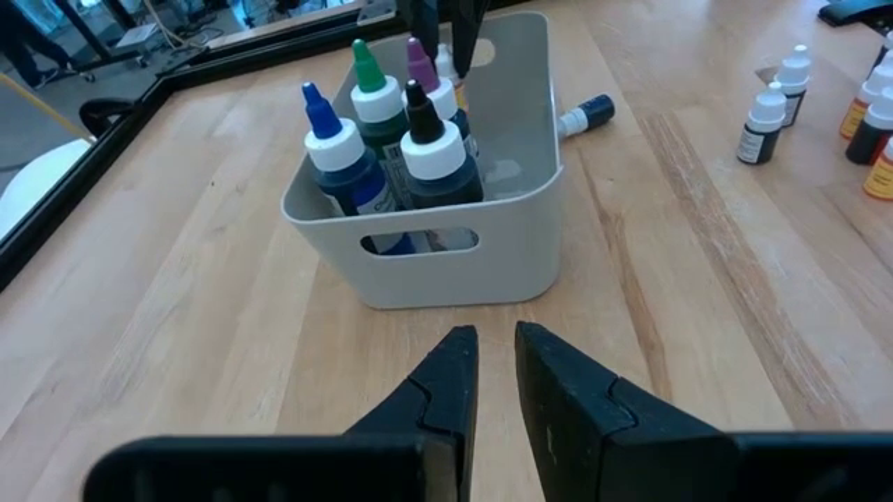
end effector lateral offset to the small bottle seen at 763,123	7 in to the right
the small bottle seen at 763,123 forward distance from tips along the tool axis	7 in
